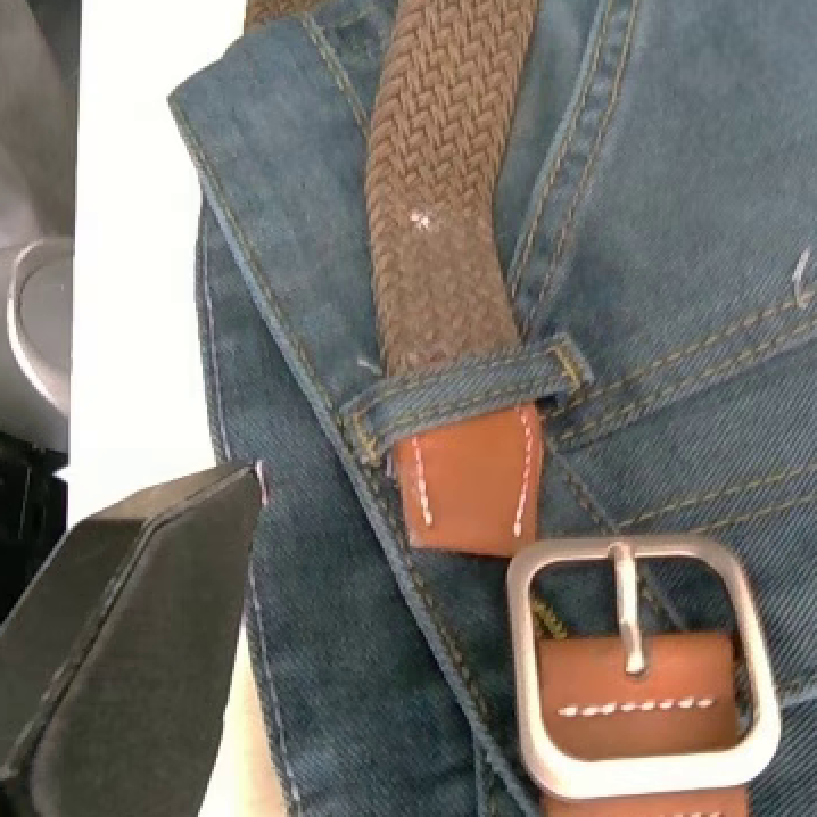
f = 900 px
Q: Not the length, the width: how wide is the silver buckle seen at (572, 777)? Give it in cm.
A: approx. 3.3 cm
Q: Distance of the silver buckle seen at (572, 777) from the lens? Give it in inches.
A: approx. 4.2 in
